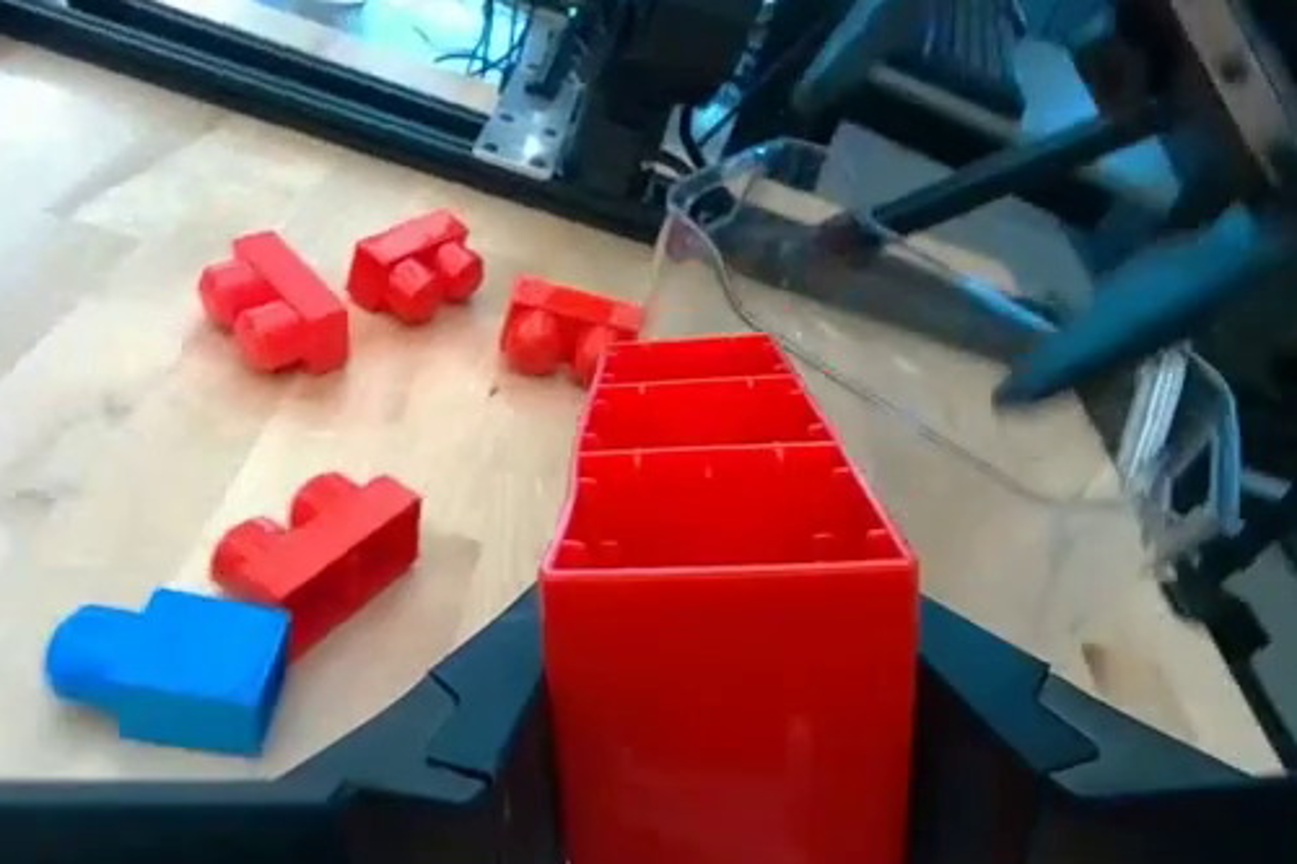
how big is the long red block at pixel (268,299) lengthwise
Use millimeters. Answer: Maybe 63 mm.
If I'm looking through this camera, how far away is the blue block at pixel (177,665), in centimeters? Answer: Depth: 22.4 cm.
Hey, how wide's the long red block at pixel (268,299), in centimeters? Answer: Around 4.5 cm across.
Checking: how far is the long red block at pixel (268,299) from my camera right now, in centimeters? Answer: 36.2 cm, roughly.
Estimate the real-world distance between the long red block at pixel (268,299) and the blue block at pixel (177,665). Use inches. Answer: It comes to 7.5 in.
